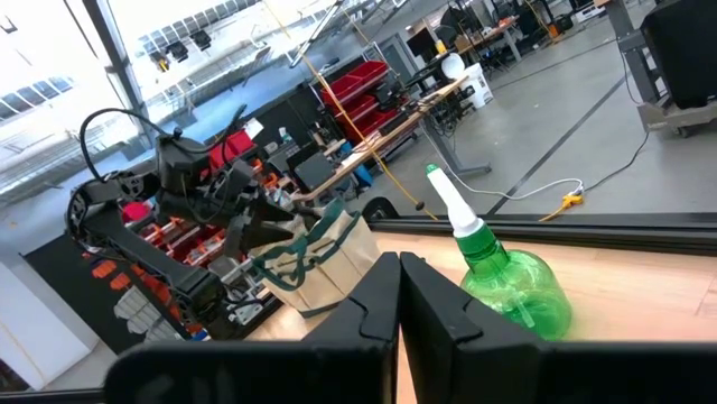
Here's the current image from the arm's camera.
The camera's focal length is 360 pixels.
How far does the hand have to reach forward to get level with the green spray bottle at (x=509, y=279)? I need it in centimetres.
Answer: That'd be 17.0 centimetres.
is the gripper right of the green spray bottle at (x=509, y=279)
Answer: Nope.
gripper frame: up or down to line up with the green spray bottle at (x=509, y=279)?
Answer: It's down in the gripper's frame.
